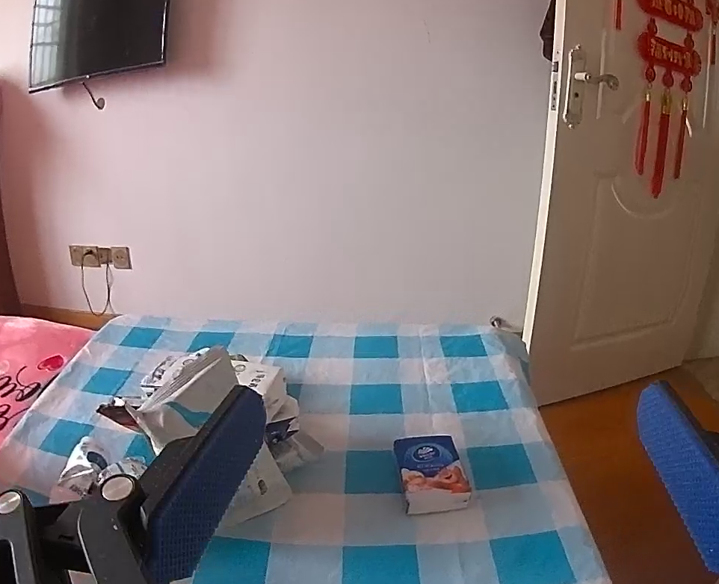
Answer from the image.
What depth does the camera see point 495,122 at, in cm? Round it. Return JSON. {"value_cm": 138}
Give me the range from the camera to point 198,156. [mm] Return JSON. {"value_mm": 1527}
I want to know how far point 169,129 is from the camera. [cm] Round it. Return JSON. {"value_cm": 150}
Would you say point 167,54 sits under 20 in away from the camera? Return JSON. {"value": false}
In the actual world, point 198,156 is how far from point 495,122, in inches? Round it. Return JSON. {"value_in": 41}
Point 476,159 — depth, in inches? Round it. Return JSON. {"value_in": 57}
